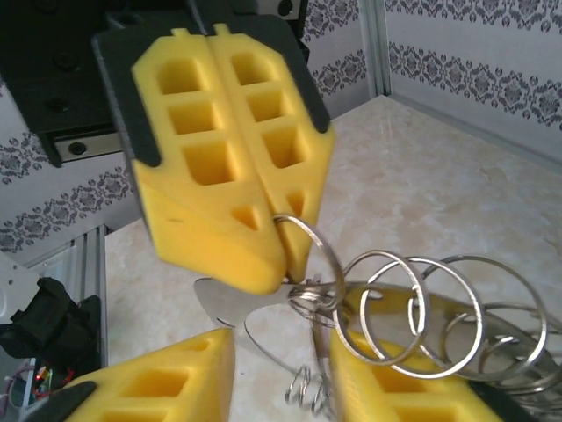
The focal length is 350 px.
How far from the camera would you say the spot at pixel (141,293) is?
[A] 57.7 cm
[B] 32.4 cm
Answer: [A] 57.7 cm
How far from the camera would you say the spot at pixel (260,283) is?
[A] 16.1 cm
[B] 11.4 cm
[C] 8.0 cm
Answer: [C] 8.0 cm
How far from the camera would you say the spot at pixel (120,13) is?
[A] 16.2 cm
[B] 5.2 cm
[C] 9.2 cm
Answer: [C] 9.2 cm
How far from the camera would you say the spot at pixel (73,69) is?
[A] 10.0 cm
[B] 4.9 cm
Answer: [A] 10.0 cm
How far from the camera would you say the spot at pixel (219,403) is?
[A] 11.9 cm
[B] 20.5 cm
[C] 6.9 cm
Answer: [C] 6.9 cm
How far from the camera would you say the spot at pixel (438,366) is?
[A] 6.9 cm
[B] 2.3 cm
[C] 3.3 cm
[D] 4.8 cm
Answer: [A] 6.9 cm
